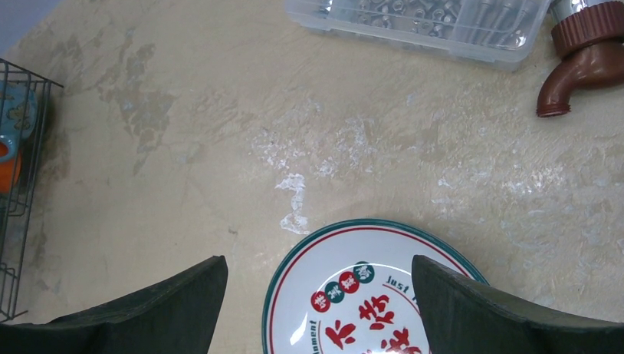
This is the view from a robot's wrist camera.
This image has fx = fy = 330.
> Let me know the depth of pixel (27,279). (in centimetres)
I'd estimate 54.5 centimetres.
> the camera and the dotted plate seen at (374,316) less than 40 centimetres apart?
yes
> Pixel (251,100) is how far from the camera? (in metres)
Approximately 0.359 metres.
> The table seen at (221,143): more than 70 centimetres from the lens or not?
no
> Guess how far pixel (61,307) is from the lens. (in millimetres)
496 millimetres.
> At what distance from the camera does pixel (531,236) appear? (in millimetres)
Estimated at 233 millimetres.
